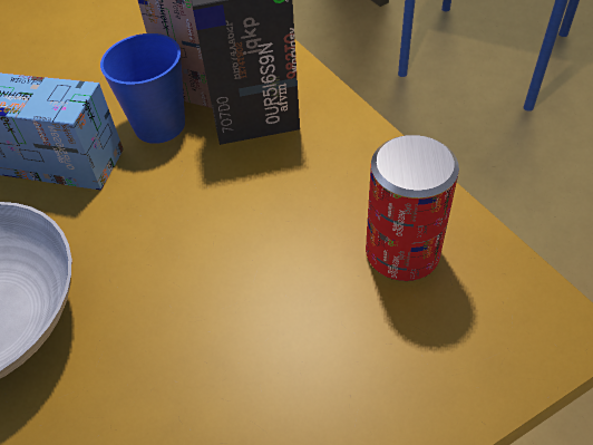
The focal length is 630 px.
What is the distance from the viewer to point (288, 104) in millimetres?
663

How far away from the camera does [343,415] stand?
49.8cm

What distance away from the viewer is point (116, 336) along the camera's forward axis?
1.794 ft

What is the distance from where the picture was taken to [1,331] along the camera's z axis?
0.549 m

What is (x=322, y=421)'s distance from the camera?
49.6 cm

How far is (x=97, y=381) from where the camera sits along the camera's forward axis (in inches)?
20.51

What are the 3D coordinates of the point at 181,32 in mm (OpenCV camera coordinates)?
(-122, -201, 652)

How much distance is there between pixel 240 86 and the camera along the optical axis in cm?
63.0

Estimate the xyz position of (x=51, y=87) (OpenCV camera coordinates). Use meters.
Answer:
(-0.248, -0.137, 0.613)

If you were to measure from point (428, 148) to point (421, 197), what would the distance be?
0.155 feet

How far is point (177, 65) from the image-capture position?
0.632 m
